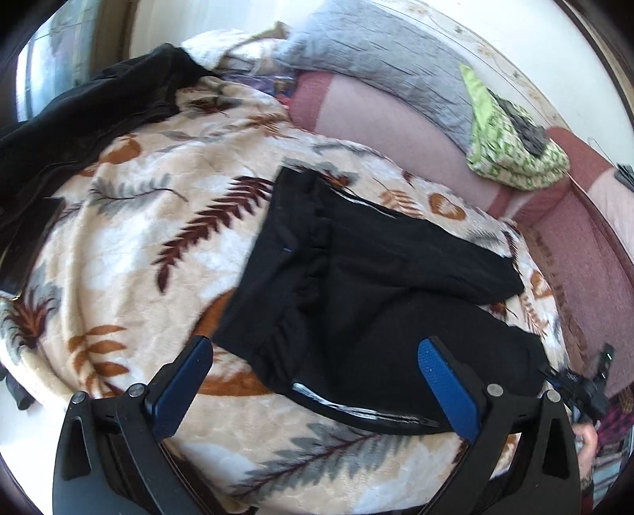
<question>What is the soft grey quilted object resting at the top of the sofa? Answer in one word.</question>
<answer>Pillow</answer>
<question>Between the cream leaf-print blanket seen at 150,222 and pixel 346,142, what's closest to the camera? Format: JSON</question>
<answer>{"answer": "cream leaf-print blanket seen at 150,222"}</answer>
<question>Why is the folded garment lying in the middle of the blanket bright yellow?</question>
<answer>It isn't yellow; it's black.</answer>
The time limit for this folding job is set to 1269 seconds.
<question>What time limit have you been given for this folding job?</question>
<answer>The time limit is 1269 seconds.</answer>
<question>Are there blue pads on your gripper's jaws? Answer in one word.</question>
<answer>Yes</answer>
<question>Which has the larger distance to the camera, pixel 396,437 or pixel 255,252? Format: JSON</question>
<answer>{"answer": "pixel 255,252"}</answer>
